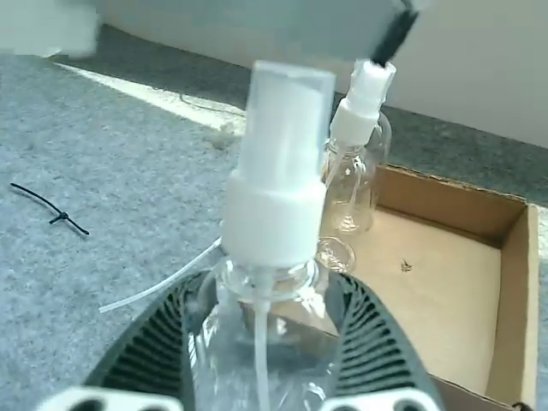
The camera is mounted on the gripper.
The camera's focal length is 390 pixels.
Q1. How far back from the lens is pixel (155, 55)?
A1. 57.3 centimeters

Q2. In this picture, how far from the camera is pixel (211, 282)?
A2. 10.7 centimeters

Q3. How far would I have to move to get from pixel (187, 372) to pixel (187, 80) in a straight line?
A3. 48.5 centimeters

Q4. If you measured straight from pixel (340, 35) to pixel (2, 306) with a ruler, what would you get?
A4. 28.4 centimeters

